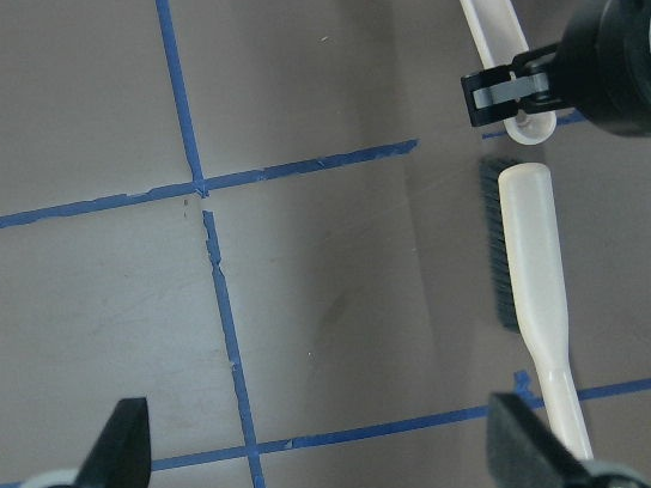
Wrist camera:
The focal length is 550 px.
Operator check: the brush at (527, 268) left or right of TCP?
right

remaining TCP advance to the brush at (527, 268), in m?
0.252

